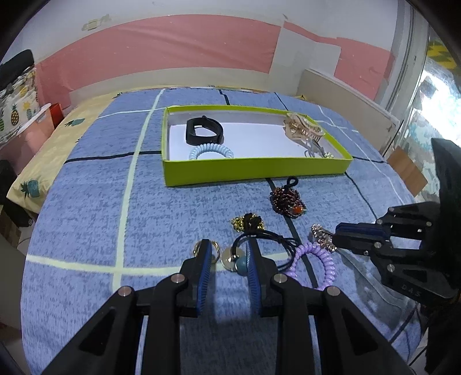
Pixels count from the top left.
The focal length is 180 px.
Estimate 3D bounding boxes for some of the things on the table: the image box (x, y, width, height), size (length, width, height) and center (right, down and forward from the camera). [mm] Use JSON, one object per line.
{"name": "brown beaded hair tie", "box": [270, 176, 36, 42], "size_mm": [65, 39, 18], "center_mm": [72, 6, 188]}

